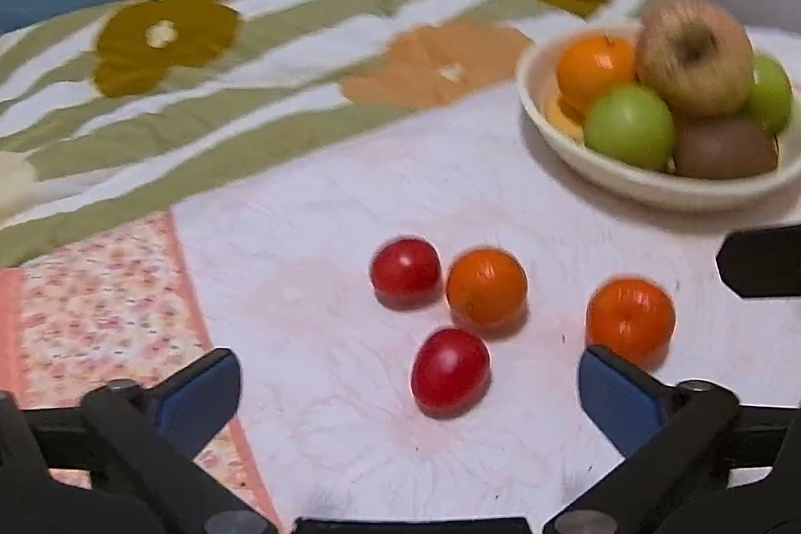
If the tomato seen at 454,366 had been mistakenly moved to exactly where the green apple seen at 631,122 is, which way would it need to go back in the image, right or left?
Left.
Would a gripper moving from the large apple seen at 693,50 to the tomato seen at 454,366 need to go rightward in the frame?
No.
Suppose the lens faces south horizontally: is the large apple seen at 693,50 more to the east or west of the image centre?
West.
